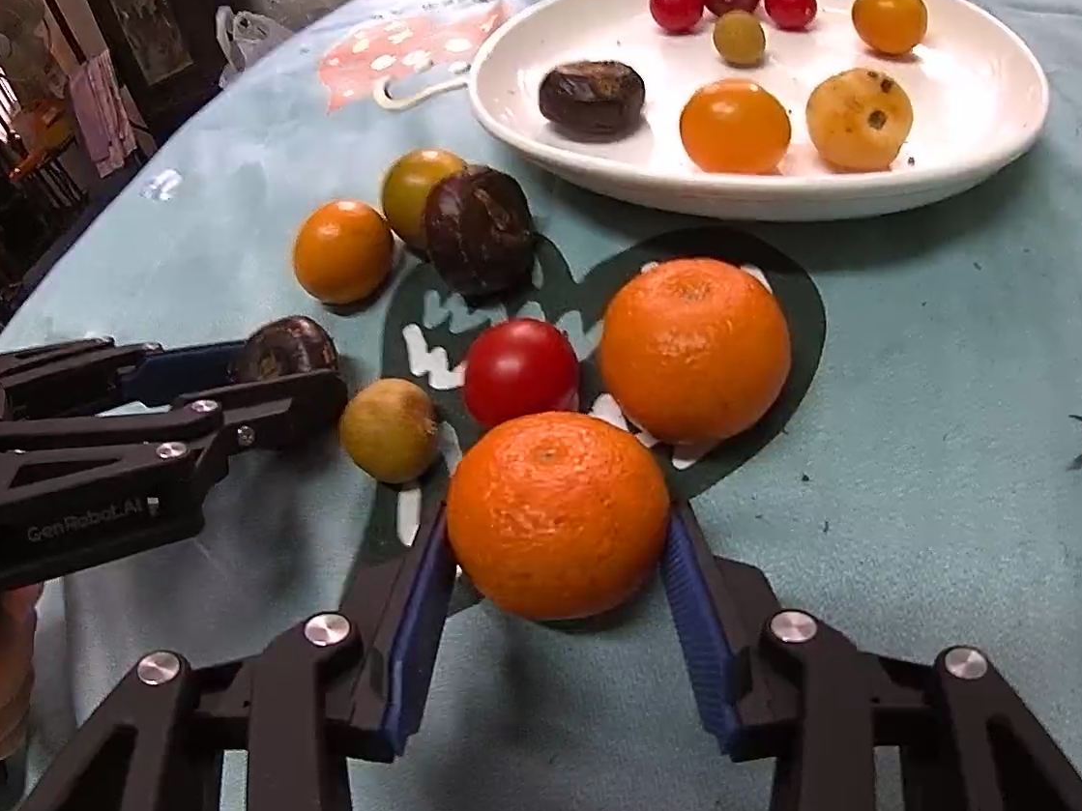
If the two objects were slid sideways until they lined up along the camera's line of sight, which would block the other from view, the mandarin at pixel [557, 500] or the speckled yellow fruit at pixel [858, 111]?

The mandarin

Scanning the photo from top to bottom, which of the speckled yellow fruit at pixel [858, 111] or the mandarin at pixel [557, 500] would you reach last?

The mandarin

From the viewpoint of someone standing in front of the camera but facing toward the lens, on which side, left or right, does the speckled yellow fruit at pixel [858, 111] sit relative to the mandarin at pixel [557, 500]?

Left

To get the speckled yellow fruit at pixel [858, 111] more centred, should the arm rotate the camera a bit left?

No

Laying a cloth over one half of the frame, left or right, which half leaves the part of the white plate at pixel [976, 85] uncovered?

Left

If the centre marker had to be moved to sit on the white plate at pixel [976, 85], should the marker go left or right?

Right

